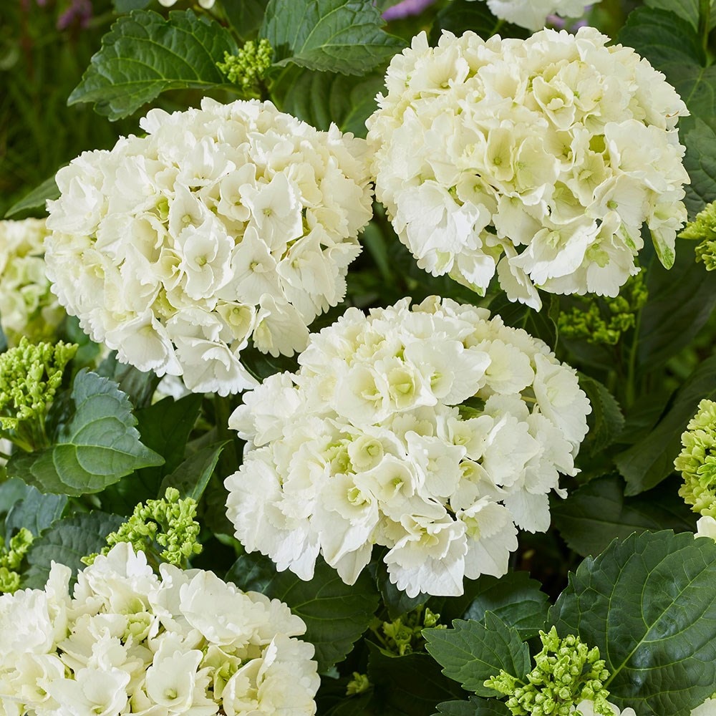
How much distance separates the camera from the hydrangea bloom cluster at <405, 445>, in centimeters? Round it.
Looks like 56 centimeters.

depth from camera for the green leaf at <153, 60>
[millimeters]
Around 734 millimeters.

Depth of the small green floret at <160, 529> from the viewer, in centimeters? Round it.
Approximately 66 centimeters.

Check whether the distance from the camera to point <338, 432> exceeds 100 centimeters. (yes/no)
no

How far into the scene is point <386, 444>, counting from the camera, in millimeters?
566 millimeters or so.

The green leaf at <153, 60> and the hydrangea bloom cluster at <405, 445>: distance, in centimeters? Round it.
Best guess: 29 centimeters.

